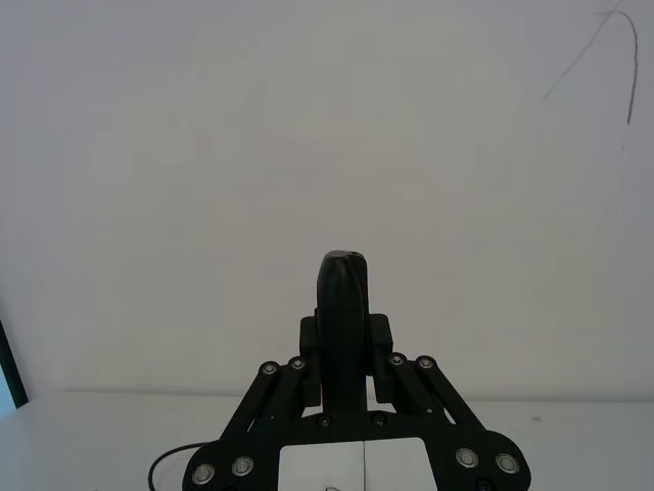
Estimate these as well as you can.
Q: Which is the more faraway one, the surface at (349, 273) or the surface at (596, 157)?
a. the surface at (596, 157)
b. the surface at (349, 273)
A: a.
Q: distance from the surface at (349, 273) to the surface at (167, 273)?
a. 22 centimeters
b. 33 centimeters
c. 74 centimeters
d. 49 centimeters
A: d.
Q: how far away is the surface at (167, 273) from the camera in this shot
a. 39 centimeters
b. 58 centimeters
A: b.
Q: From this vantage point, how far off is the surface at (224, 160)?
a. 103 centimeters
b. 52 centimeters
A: b.
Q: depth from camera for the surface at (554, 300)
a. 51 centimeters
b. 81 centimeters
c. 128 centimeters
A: a.
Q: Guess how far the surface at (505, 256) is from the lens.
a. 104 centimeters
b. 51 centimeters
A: b.
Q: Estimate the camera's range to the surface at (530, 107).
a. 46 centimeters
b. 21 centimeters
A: a.
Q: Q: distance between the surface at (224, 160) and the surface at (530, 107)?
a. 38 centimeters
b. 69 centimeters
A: a.
